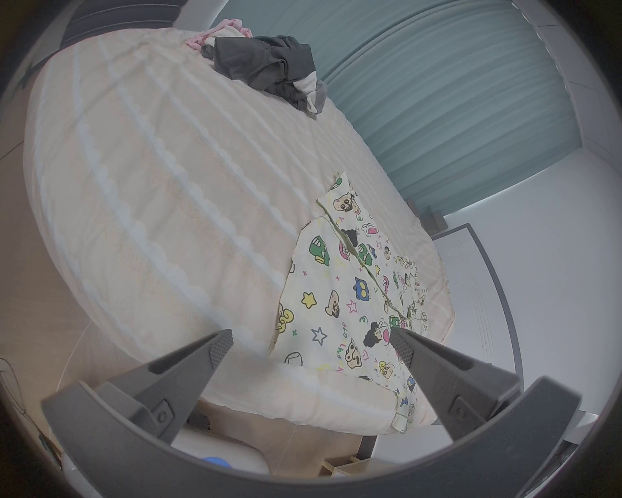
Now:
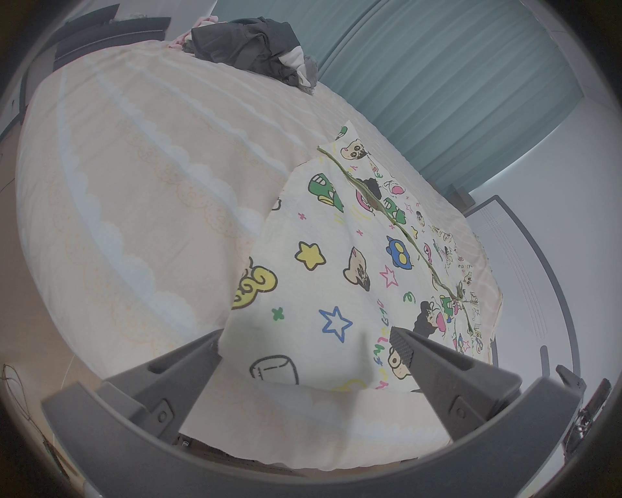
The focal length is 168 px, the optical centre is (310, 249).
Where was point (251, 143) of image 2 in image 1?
[273, 208]
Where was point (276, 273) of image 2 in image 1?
[293, 311]
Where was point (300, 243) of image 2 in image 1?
[304, 293]
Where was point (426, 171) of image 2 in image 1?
[408, 190]
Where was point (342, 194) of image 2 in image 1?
[330, 248]
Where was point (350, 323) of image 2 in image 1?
[326, 336]
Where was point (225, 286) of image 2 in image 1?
[269, 319]
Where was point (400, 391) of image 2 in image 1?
[350, 375]
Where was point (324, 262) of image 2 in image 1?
[315, 303]
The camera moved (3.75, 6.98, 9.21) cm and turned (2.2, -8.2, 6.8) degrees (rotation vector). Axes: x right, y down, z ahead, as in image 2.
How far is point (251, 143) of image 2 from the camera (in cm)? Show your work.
Same point in image 1: (273, 208)
Lens distortion: too large to triangulate
Estimated depth ≈ 15.9 cm
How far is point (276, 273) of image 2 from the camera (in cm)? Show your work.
Same point in image 1: (293, 311)
Lens distortion: small
With the camera's turn undone = (293, 311) rotated by (-2.2, 8.2, -6.8) degrees = (325, 319)
Parallax in x = 325 - 276 = 49 px
Pixels from centre = 325 - 310 = 15 px
Depth = (focal length · move right - pixels from centre · move ahead) / parallax = (168 · 3.75 - 15 · 9.21) / 49 = (630 - 138.15) / 49 = 491.85 / 49 = 10.0 cm
